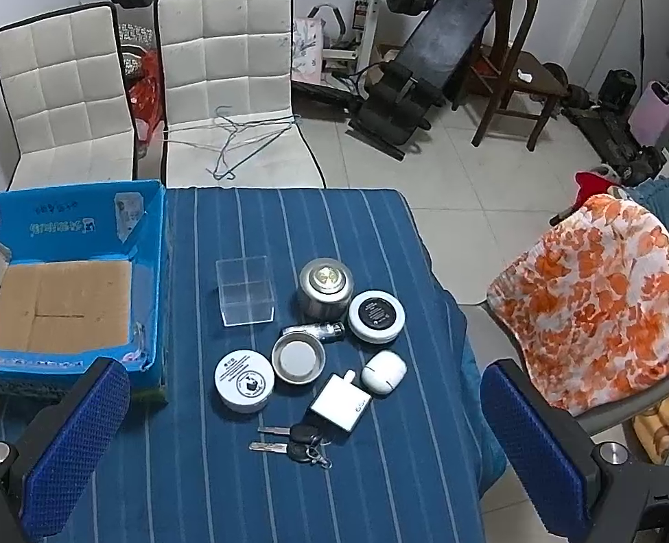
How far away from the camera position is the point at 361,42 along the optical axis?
1.974 m

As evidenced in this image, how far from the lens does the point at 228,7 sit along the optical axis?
97.2 centimetres

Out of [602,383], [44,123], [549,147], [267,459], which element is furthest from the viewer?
[549,147]

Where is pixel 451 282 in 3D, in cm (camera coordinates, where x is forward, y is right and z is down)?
(153.9, 43.5, 4.6)

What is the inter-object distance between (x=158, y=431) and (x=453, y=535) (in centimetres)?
36.7

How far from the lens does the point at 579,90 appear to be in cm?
238.7

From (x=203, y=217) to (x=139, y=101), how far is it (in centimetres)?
131.7

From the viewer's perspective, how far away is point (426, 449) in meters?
0.475

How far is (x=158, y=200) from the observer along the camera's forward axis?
1.599ft

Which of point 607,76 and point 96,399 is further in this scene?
point 607,76

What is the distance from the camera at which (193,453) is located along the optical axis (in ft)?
1.413

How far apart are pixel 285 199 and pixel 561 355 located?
62.7 centimetres

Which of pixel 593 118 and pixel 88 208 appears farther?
pixel 593 118

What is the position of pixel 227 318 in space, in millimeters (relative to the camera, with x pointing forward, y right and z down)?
(532, -137, 62)

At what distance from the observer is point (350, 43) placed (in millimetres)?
2108

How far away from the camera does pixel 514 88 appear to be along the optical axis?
1.774 metres

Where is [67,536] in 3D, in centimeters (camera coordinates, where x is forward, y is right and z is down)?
(33.7, -29.1, 31.0)

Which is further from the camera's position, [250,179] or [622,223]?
[250,179]

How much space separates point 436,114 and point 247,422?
209.4cm

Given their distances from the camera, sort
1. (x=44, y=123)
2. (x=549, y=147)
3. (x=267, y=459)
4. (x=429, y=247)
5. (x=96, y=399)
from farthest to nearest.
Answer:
(x=549, y=147), (x=429, y=247), (x=44, y=123), (x=267, y=459), (x=96, y=399)

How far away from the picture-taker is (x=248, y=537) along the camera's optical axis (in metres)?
0.387

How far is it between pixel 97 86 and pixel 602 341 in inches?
54.97

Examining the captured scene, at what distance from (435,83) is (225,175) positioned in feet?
3.686
